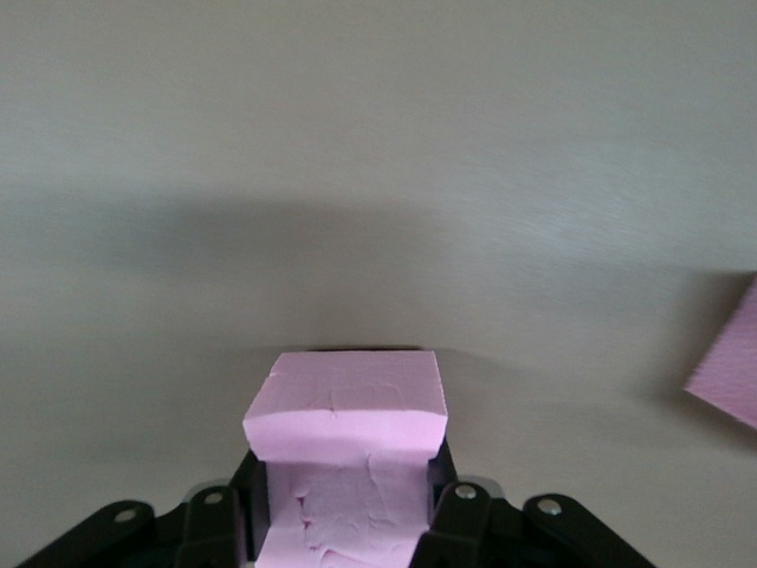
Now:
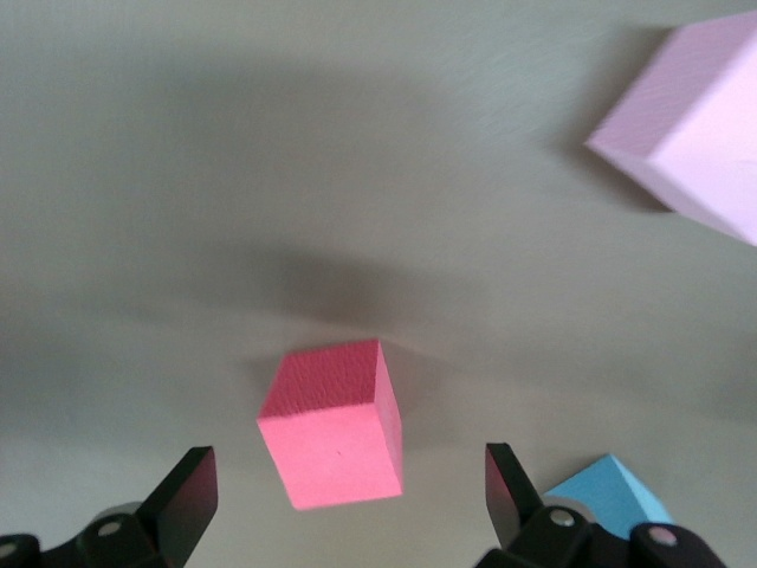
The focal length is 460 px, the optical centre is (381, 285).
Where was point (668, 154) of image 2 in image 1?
out of view
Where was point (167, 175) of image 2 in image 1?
[213, 454]
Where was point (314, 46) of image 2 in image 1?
[380, 314]
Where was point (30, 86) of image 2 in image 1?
[68, 371]
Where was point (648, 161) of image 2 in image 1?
out of view
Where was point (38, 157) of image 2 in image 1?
[66, 443]
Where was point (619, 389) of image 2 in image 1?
out of view
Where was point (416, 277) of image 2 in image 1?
hidden
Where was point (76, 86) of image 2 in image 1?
[118, 368]
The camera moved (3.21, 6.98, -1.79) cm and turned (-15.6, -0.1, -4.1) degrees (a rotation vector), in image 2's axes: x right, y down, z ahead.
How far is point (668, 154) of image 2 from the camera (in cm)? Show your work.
Same point in image 1: out of view, so can't triangulate
Depth by eye ≈ 17.3 cm
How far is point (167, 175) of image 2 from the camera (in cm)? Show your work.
Same point in image 1: (213, 454)
Lens distortion: small
Corrected for the turn = (213, 454) rotated by (15.6, 0.1, 4.1) degrees = (216, 310)
Disparity in y = 310 - 175 = 135 px
Pixels from centre = 310 - 285 = 25 px
Depth = (focal length · move down - pixels from centre · move ahead) / disparity = (460 · 6.98 - 25 · (-1.79)) / 135 = (3210.8 - (-44.75)) / 135 = 3255.55 / 135 = 24.1 cm
